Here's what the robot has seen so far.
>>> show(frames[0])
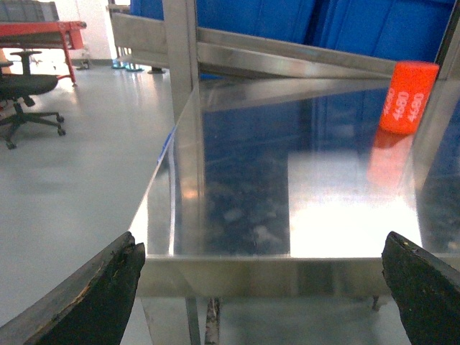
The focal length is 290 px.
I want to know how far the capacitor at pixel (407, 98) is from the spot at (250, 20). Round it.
approx. 51 centimeters
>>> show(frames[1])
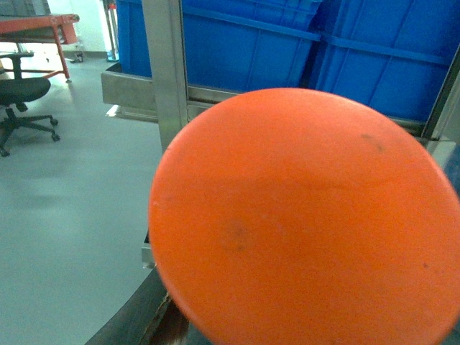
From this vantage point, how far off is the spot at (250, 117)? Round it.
approx. 7 centimeters
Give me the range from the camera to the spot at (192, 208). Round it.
approx. 6 centimeters
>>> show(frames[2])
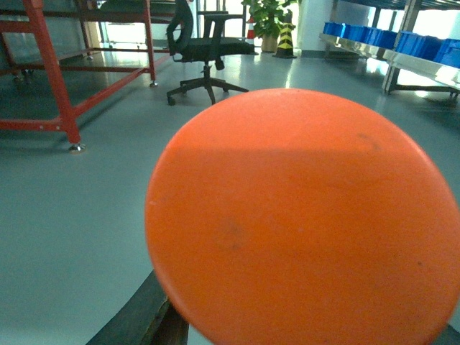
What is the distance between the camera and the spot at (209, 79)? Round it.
approx. 217 centimeters
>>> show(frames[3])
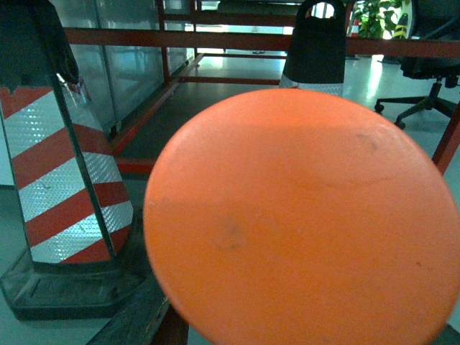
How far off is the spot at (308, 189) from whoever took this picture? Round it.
approx. 7 centimeters
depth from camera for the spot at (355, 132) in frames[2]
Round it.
approx. 8 centimeters
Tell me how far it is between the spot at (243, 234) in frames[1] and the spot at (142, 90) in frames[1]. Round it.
approx. 65 centimeters
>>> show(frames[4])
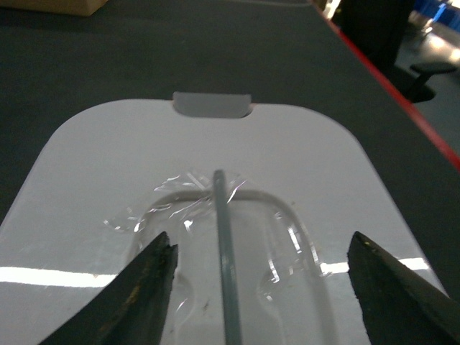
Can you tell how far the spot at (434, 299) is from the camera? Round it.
approx. 7 centimeters
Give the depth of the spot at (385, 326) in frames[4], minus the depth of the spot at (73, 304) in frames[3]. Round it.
-56 centimeters
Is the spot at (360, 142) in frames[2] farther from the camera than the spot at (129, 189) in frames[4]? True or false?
false
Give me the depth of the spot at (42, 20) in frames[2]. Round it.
approx. 116 centimeters
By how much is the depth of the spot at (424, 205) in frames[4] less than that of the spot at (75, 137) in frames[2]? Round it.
100 centimeters
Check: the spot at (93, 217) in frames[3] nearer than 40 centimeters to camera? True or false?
false
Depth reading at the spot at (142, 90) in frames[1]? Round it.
approx. 64 centimeters
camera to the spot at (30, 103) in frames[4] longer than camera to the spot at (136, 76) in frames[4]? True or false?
false
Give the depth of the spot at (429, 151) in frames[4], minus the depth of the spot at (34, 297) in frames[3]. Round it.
-13 centimeters
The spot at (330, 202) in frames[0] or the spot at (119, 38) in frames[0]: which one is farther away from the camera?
the spot at (119, 38) in frames[0]
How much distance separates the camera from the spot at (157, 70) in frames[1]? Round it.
approx. 57 centimeters
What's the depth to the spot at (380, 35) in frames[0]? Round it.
approx. 70 centimeters
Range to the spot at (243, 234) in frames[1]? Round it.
approx. 6 centimeters
